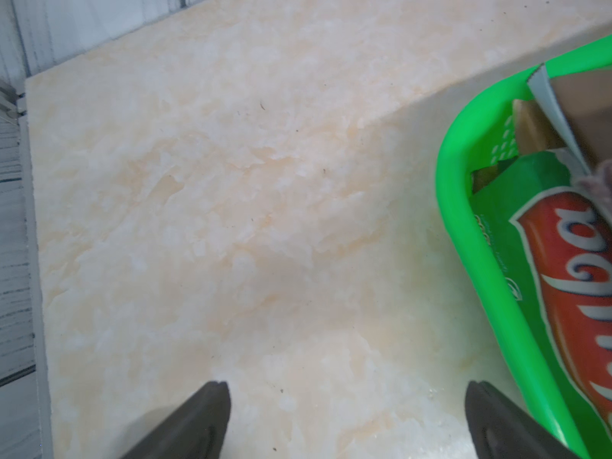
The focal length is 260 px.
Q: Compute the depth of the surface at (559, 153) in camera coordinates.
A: It's about 117 millimetres away.
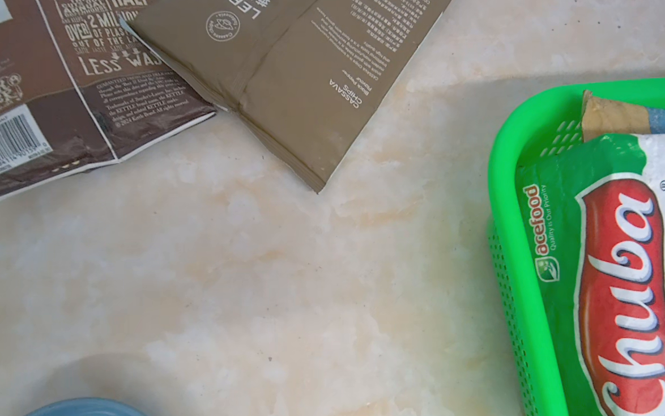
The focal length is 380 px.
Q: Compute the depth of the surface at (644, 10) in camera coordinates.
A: It's about 397 millimetres away.
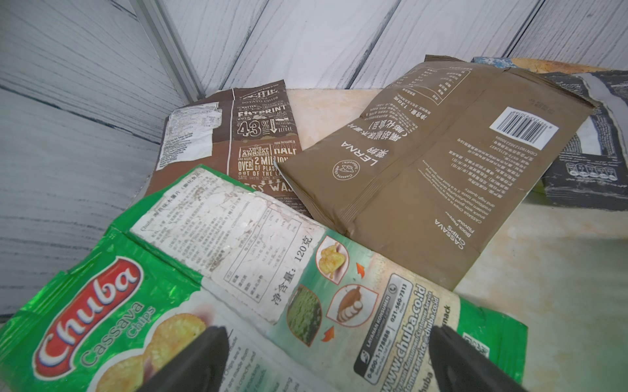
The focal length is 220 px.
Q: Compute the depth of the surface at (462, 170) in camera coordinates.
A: It's about 190 millimetres away.
